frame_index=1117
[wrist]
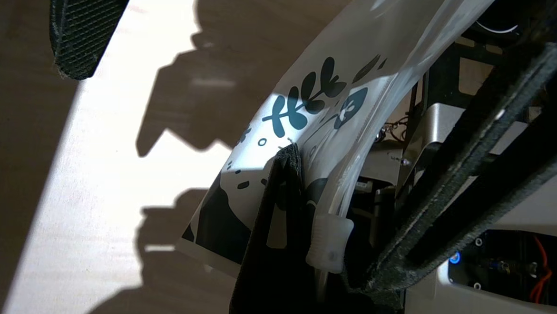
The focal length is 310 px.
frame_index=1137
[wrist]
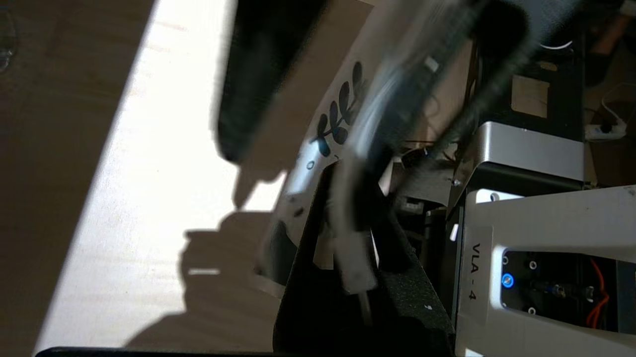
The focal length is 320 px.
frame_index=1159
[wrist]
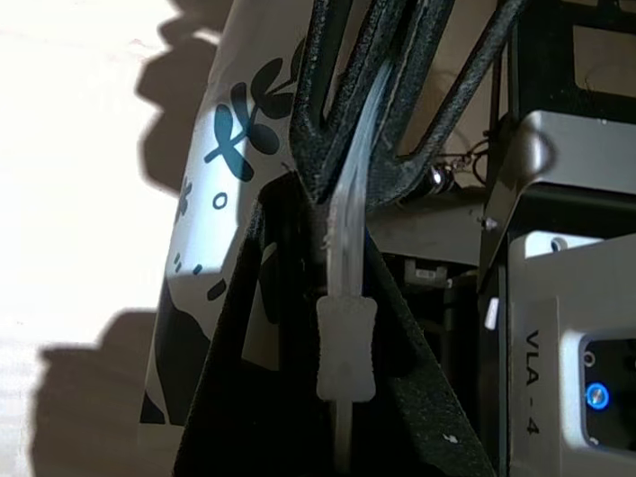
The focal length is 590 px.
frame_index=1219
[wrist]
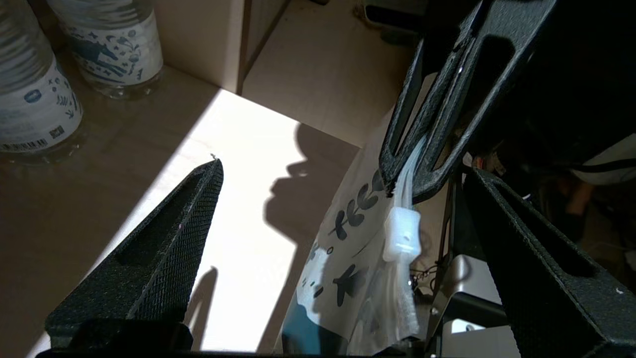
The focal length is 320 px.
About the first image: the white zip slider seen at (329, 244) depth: 7 centimetres
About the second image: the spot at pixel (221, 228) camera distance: 22 centimetres
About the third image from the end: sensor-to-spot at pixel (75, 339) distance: 18 centimetres
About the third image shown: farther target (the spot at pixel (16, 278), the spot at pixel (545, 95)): the spot at pixel (545, 95)
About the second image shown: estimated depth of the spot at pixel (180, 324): 20 centimetres
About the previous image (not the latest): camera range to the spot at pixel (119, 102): 24 centimetres
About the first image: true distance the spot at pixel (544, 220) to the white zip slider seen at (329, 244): 25 centimetres
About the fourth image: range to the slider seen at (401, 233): 8 centimetres
